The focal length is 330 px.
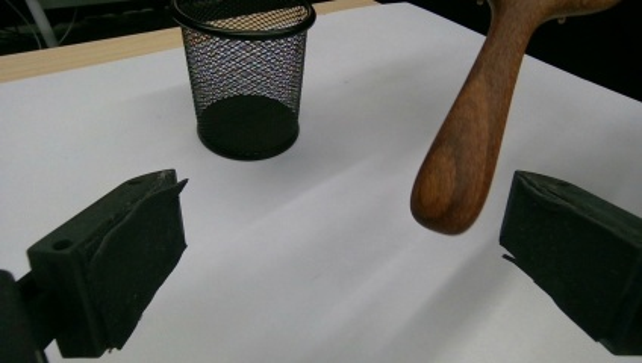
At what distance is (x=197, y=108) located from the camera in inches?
9.34

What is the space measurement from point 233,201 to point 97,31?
6.356 feet

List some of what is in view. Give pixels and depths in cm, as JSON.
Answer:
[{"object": "wooden hairbrush", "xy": [462, 167], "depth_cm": 13.5}]

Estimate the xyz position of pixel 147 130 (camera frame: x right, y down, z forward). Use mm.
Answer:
(-138, -41, 260)

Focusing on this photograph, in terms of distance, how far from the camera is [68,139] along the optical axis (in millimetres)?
242

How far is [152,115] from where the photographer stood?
0.896 feet

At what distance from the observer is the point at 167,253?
8.1 cm

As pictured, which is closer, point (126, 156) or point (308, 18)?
point (308, 18)

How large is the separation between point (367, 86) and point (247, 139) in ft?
0.535

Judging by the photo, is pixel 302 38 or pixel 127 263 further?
pixel 302 38

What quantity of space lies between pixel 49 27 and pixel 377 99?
59.59 inches

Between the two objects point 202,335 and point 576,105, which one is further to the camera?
point 576,105

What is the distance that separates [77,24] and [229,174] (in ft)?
6.552

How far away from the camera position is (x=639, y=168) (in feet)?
1.002

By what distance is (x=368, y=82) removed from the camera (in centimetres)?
35.5

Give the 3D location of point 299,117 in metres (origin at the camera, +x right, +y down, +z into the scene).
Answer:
(-0.018, -0.053, 0.269)

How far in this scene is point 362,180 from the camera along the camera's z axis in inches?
9.81

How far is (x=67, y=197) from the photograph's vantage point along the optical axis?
0.678 feet
